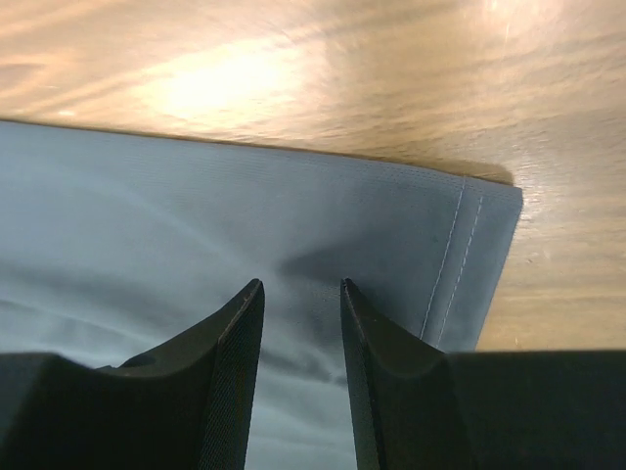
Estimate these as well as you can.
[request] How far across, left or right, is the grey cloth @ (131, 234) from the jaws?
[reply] Left 0.081 m
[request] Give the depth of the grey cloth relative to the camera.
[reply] 0.181 m
